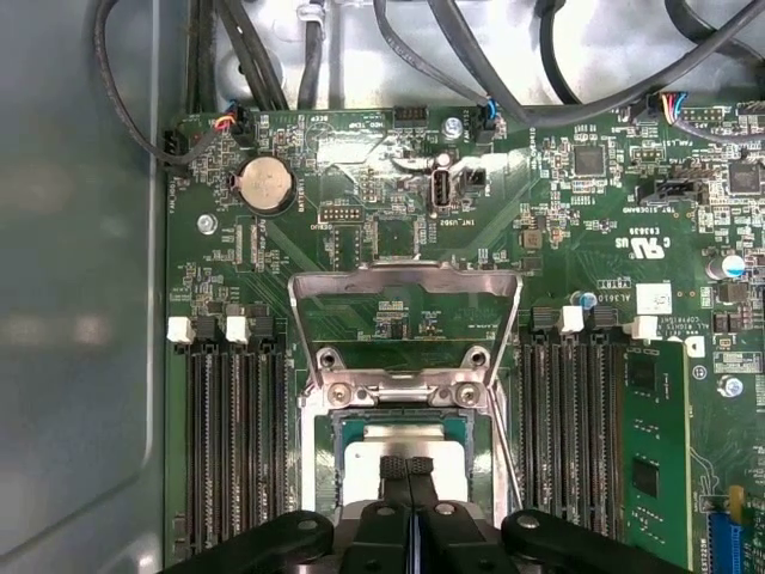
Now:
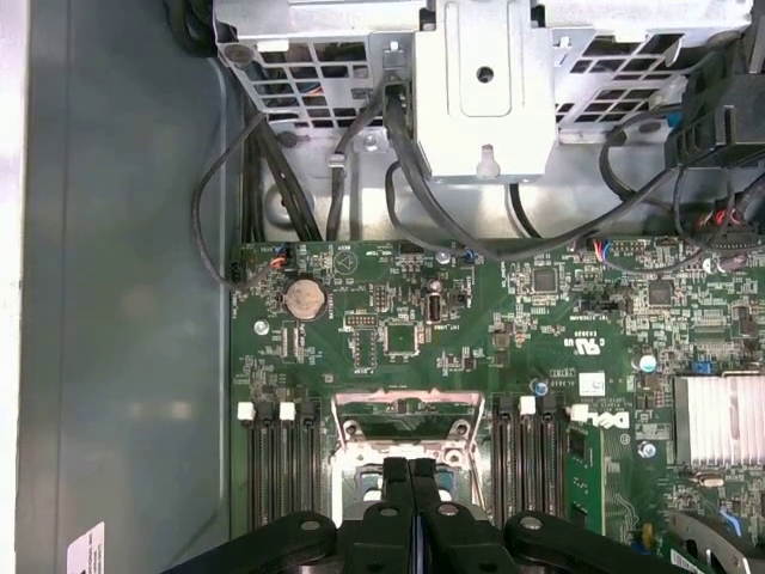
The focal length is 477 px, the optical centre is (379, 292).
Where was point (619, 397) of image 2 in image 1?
[691, 316]
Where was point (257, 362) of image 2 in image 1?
[201, 272]
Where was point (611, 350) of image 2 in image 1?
[679, 254]
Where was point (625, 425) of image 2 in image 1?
[700, 353]
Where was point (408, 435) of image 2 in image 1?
[405, 367]
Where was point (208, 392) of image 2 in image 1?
[126, 302]
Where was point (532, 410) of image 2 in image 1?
[578, 326]
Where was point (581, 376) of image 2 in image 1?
[639, 287]
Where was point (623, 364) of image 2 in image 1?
[696, 271]
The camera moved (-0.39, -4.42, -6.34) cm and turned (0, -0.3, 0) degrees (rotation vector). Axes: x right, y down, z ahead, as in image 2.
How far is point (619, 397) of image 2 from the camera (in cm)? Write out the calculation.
Match in image 1: (691, 316)
Lens distortion: small
Without the rotation = (691, 316) rotated by (0, 0.3, 0) degrees = (695, 316)
Shift in y = 316 - 397 = -81 px
Pixels from centre = 316 - 292 = 24 px
Depth = (focal length * move down - pixels from centre * move ahead) / shift = (477 * (-4.42) - 24 * (-6.34)) / (-81) = (-2108.34 - (-152.16)) / (-81) = -1956.18 / (-81) = 24.2 cm
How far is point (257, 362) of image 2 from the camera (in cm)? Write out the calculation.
Match in image 1: (201, 272)
Lens distortion: small
Without the rotation = (201, 272) rotated by (0, 0.3, 0) degrees = (204, 272)
Shift in y = 272 - 362 = -90 px
Pixels from centre = 272 - 292 = -20 px
Depth = (focal length * move down - pixels from centre * move ahead) / shift = (477 * (-4.42) - (-20) * (-6.34)) / (-90) = (-2108.34 - 126.8) / (-90) = -2235.14 / (-90) = 24.8 cm
